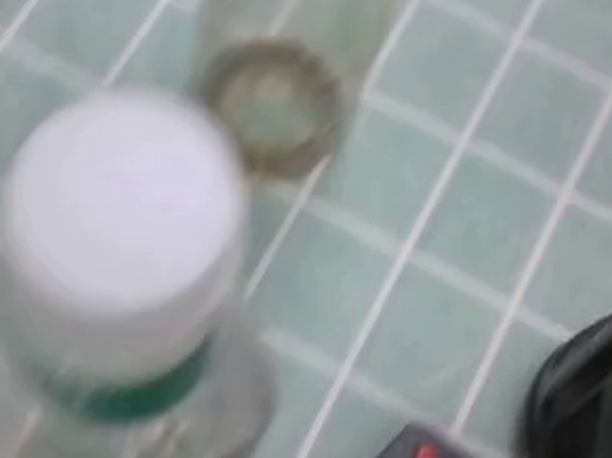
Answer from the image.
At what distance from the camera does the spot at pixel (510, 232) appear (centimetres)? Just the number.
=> 43.3
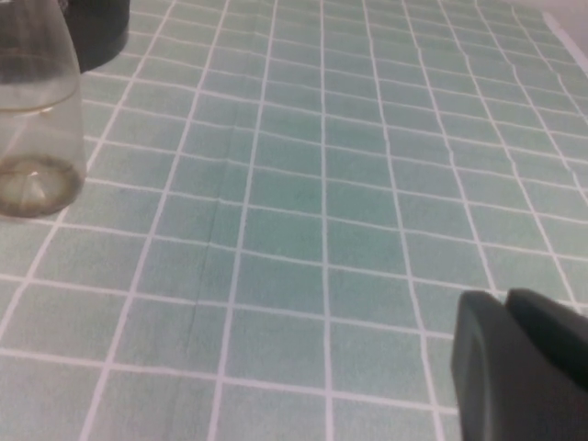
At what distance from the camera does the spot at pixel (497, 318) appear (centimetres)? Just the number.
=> 10.1
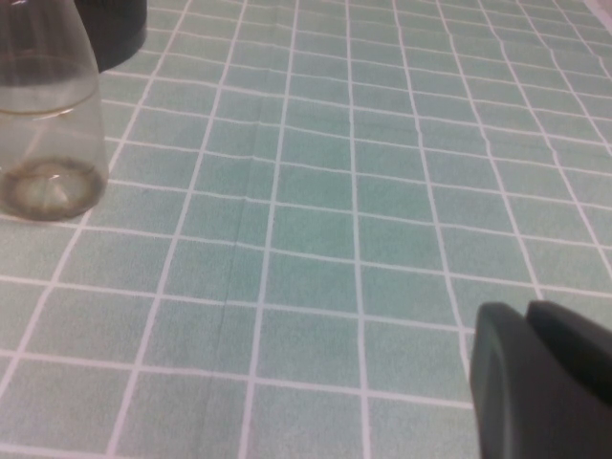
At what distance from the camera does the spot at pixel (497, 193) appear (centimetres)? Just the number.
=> 36.4
